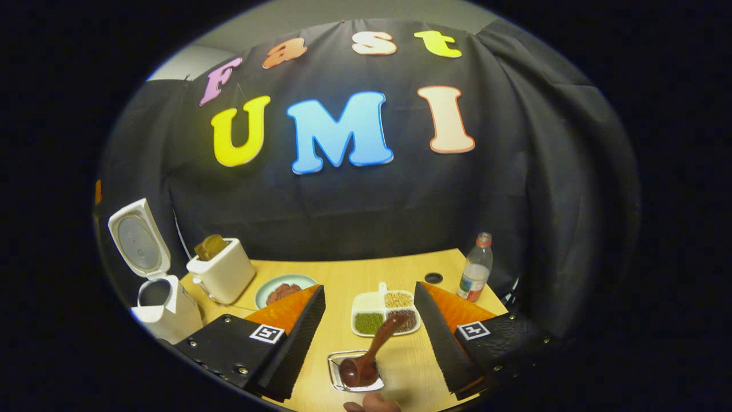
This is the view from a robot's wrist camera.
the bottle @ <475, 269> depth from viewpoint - 28.7 cm.
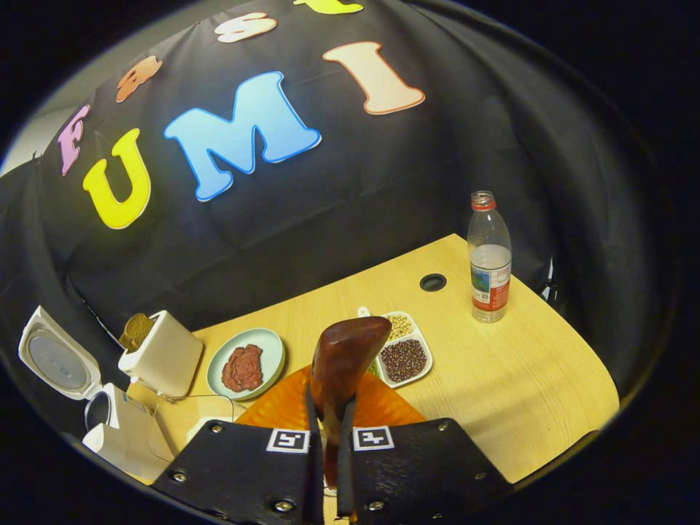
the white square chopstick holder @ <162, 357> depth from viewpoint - 34.6 cm.
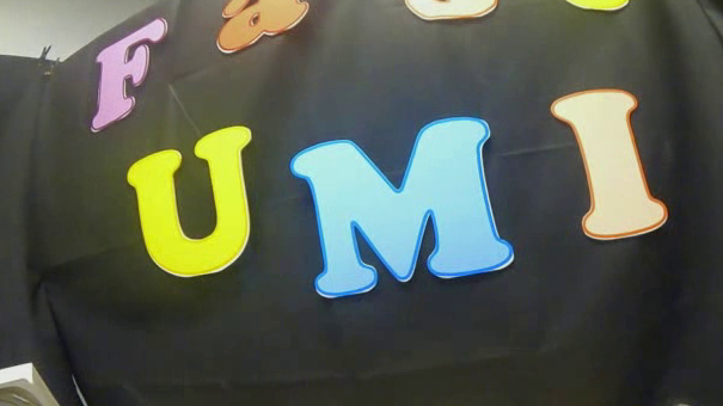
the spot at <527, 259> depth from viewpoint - 56.8 cm.
